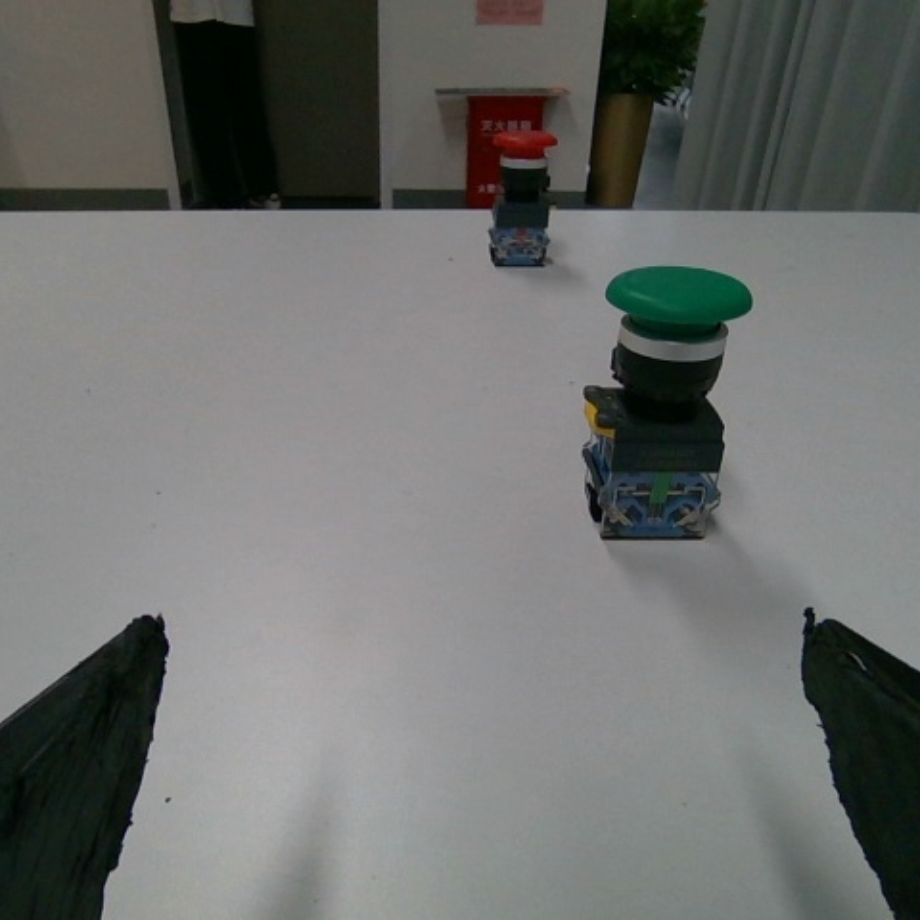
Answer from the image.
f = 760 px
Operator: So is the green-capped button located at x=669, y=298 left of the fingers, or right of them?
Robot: Right
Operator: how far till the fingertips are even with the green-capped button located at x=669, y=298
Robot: Roughly 0.122 m
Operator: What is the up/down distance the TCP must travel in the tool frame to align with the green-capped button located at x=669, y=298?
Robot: Up 0.008 m
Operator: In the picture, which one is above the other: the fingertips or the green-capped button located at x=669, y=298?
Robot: The green-capped button located at x=669, y=298
